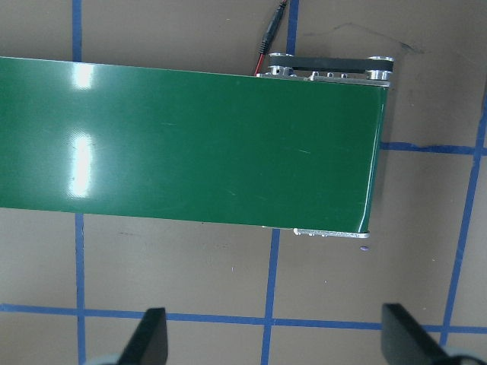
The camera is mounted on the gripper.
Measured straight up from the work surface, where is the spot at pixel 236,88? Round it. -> 7 centimeters
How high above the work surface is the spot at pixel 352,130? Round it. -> 7 centimeters
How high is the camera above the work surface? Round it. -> 42 centimeters
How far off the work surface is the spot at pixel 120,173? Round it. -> 7 centimeters
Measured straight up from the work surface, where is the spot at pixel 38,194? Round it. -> 7 centimeters
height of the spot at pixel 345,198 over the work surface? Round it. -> 7 centimeters
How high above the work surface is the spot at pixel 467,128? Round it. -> 0 centimeters
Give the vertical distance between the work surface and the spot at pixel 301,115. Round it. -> 7 centimeters
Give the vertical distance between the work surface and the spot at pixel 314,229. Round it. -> 7 centimeters
